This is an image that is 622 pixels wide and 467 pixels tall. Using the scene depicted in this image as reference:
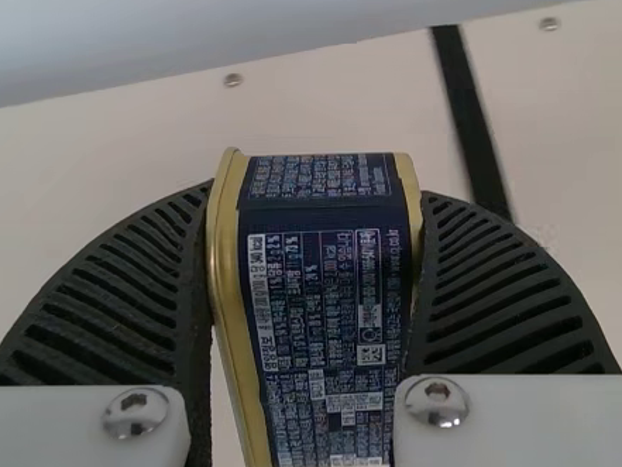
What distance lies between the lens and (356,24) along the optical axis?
47.6 centimetres

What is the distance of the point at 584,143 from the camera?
0.35 m

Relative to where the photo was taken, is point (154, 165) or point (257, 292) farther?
point (154, 165)

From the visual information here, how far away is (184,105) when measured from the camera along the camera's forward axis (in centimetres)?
44.9

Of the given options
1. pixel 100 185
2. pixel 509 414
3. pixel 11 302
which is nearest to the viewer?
pixel 509 414

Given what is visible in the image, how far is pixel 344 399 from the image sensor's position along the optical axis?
0.13 meters

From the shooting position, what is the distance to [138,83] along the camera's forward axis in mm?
473

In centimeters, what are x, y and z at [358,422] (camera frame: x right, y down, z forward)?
(1.1, 4.3, 12.9)

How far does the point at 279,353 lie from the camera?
11.9cm

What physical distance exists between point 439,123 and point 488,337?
326 millimetres

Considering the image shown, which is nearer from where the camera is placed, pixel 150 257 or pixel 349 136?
pixel 150 257

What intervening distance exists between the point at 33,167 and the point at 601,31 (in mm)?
454

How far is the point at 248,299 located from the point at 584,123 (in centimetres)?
33.0

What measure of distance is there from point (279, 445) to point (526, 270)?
0.07 meters

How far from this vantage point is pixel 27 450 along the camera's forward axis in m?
0.06

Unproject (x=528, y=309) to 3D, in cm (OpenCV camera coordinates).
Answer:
(3.4, 1.2, 8.5)

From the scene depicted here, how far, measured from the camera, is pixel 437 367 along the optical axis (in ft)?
0.25

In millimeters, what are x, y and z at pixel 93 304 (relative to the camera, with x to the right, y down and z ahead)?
(-34, 11, 92)

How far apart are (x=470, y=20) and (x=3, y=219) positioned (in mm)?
392

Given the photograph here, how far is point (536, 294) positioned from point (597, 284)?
10.31 inches

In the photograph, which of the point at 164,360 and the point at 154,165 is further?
the point at 154,165

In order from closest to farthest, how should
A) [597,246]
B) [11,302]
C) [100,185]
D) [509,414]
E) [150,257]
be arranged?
1. [509,414]
2. [150,257]
3. [597,246]
4. [11,302]
5. [100,185]

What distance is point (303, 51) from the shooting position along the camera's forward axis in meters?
0.45
